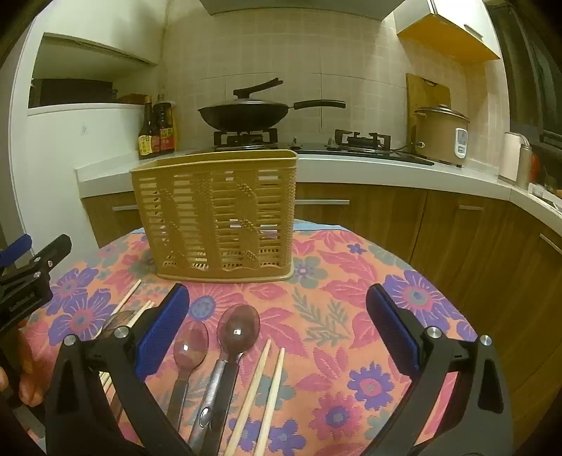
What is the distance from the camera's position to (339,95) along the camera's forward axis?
861mm

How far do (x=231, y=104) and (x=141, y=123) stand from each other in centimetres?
53.7

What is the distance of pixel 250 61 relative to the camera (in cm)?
79.1

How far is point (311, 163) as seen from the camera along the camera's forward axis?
42.8 centimetres

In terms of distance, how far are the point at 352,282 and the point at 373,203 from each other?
0.288 meters

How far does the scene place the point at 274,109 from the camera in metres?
0.604

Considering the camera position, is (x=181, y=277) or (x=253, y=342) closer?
(x=253, y=342)

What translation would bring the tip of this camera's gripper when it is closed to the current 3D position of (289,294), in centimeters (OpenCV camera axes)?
(1.0, 4.0, 11.0)

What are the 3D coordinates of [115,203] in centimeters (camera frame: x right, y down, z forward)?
(-45.8, -6.8, 47.1)

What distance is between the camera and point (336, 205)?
0.477 metres

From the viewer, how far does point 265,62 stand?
0.794m

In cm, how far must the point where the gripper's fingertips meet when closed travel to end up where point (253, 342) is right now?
8.2

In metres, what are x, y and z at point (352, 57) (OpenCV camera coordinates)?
(0.354, -0.840, 0.764)

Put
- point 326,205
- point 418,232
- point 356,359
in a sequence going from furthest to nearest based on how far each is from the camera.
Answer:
1. point 418,232
2. point 326,205
3. point 356,359

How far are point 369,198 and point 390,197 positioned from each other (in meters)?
0.057

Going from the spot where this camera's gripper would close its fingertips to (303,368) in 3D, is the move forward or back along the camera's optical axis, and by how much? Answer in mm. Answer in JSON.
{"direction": "forward", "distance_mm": 26}

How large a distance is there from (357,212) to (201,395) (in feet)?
1.542

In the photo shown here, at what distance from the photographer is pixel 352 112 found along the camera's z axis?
0.897 m

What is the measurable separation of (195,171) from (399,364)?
213 millimetres

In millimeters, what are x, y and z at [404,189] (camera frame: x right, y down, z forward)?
(306, -94, 461)

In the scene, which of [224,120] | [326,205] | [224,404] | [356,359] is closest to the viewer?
[224,404]

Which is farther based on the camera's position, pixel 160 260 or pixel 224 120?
pixel 224 120

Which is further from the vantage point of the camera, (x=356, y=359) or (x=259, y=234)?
(x=259, y=234)

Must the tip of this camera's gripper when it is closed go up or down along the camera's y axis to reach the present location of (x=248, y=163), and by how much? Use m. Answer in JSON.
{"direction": "up", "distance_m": 0.097}

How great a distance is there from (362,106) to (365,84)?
0.406 feet

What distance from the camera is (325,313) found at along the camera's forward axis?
21.2 centimetres

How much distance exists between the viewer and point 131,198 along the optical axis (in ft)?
1.522
